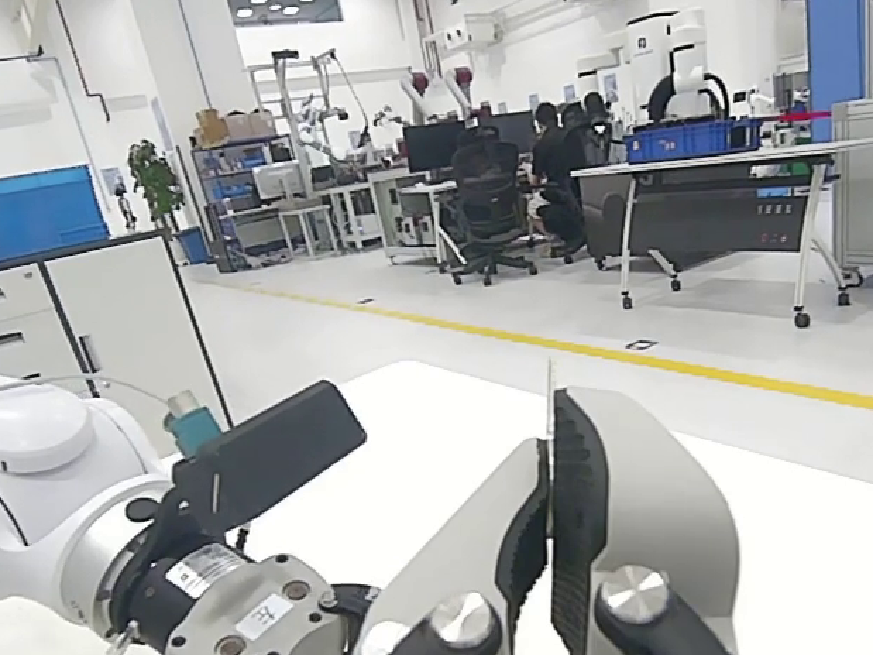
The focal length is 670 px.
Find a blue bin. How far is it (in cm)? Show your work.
Pixel: (14, 218)
Endpoints: (3, 180), (17, 258)
Apparent span = √((17 - 3)² + (258 - 180)²) = 79 px
True span ≈ 25.3 cm
Depth = focal length × true span / apparent span = 670 × 25.3 / 79 = 214.6 cm
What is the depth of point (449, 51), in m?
7.247
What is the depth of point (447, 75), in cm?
708.0
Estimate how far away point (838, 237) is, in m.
3.363
